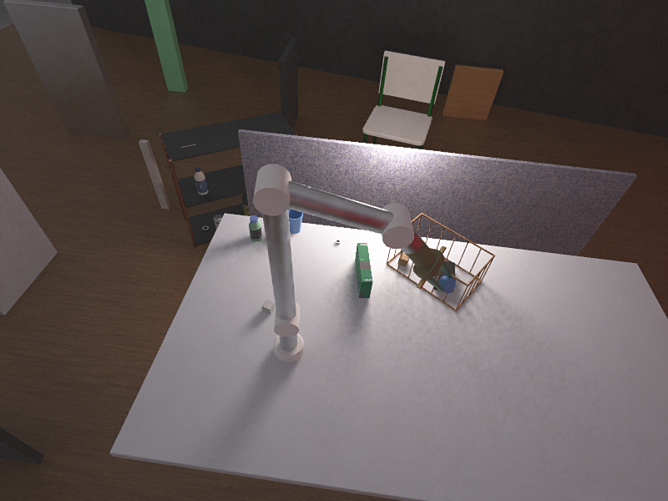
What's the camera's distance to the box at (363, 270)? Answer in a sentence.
The estimated depth of the box at (363, 270) from the camera is 4.3 feet.
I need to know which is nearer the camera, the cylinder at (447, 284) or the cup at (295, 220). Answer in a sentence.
Between the cylinder at (447, 284) and the cup at (295, 220), the one closer to the camera is the cylinder.
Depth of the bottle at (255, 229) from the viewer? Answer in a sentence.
Looking through the camera, the bottle at (255, 229) is about 4.8 feet away.
